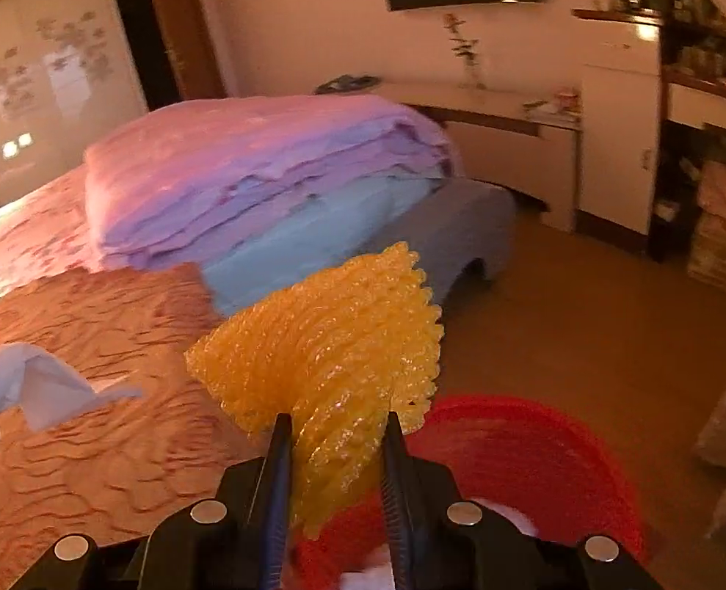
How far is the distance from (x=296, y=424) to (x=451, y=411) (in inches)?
8.80

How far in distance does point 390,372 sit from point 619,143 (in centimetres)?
142.0

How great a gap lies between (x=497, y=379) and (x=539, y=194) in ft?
2.720

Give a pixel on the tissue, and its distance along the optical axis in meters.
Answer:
(26, 384), 0.155 meters

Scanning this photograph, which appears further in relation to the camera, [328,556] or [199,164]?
[199,164]

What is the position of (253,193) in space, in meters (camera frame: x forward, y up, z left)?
(0.904, 0.213, 0.225)

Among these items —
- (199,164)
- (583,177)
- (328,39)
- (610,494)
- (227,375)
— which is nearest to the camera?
(227,375)

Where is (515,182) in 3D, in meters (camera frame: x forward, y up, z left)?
(1.598, 0.426, -0.575)

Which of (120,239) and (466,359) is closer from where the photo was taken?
(120,239)

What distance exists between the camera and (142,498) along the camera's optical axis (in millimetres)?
222

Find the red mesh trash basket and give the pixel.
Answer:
(547, 446)

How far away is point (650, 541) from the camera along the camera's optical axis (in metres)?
0.605

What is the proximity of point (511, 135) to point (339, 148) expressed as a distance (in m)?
0.815

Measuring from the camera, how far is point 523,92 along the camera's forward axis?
1.805 m

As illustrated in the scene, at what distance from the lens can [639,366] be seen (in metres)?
0.961

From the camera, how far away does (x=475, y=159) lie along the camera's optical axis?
170.6 cm

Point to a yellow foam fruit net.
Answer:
(335, 343)

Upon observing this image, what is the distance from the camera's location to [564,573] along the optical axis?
2.47 inches

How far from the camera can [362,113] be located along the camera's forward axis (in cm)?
103.2

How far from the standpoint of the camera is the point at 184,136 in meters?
1.166
